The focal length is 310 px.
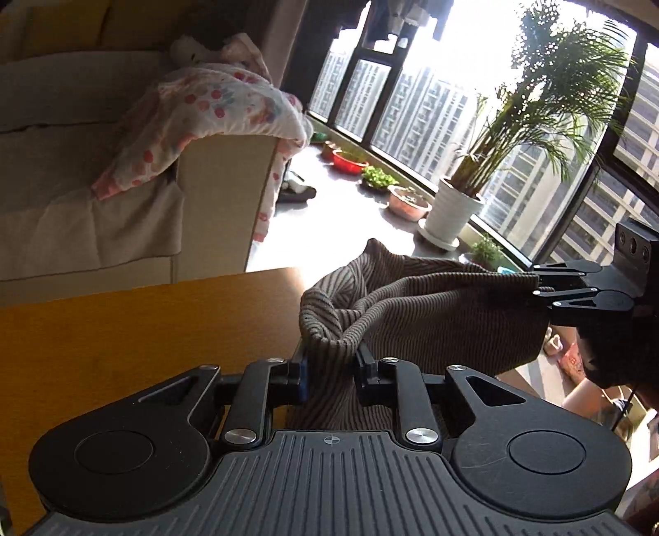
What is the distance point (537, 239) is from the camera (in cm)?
176.1

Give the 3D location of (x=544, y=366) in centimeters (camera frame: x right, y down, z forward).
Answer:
(119.2, 51.6, 137.0)

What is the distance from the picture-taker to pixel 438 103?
7.213 ft

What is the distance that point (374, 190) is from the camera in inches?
98.18

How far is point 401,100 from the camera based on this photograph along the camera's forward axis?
248.8 cm

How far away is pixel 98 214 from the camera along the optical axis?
51.9cm

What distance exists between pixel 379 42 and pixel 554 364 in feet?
9.48

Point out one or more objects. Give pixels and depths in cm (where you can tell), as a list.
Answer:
- pinkish bowl (408,202): 218.0 cm
- white ribbed pot (450,210): 181.8 cm
- red bowl (349,162): 255.6 cm
- striped garment (412,313)

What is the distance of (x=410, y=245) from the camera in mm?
1913

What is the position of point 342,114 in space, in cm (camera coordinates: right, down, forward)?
(13.1, -179.7, 317.7)

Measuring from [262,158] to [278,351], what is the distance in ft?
1.80

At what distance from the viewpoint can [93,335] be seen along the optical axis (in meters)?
0.21

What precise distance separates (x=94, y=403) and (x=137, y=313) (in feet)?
0.34

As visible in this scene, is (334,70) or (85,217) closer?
(85,217)

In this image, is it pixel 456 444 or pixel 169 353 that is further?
pixel 169 353

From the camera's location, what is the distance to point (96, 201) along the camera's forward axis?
50.2 centimetres

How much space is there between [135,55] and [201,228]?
814 mm

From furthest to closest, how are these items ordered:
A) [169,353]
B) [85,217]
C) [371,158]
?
[371,158] → [85,217] → [169,353]
